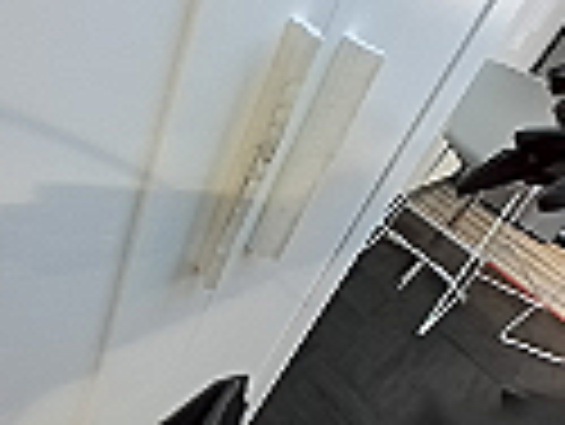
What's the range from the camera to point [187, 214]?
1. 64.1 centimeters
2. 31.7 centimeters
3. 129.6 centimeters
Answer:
2
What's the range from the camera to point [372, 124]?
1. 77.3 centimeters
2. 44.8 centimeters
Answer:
2
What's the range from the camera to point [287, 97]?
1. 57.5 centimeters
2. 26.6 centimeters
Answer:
2
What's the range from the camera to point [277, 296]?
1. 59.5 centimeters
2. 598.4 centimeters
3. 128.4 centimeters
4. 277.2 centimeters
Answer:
1
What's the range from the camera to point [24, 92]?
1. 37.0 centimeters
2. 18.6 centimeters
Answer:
2
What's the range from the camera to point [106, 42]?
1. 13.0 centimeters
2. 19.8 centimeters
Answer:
2
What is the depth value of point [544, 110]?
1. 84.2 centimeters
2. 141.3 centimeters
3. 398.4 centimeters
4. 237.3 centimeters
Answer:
2
